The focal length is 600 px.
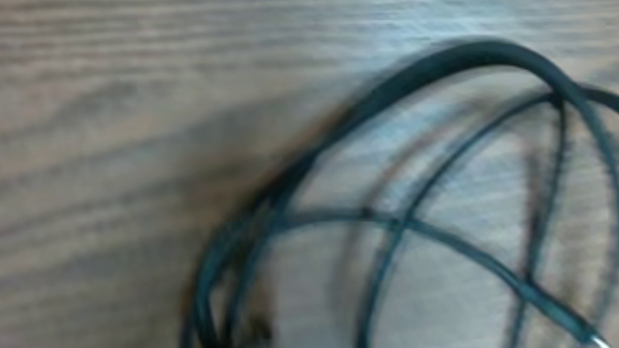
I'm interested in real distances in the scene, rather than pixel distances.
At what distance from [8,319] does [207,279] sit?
0.226 ft

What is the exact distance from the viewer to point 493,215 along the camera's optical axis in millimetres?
206

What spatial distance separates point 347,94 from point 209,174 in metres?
0.05

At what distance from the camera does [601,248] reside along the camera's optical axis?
0.20 metres

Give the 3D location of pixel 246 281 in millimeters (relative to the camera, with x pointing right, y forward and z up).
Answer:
(-21, 209, -37)

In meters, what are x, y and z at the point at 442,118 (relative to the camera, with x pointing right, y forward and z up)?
(0.046, 0.204, 0.019)

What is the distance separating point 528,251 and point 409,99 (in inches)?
2.72

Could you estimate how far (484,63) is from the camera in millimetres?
203

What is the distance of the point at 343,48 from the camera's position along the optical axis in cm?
20.4

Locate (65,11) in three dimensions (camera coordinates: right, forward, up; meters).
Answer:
(-0.079, 0.205, 0.053)

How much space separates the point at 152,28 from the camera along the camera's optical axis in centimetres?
20.5

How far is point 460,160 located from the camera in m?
0.20

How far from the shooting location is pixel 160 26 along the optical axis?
0.672 ft

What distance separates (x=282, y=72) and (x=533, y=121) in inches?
3.50

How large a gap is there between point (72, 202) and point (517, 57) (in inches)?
6.28

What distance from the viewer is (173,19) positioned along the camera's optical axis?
0.672ft

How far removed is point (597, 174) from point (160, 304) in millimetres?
161

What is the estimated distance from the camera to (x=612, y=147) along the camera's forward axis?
0.20 metres
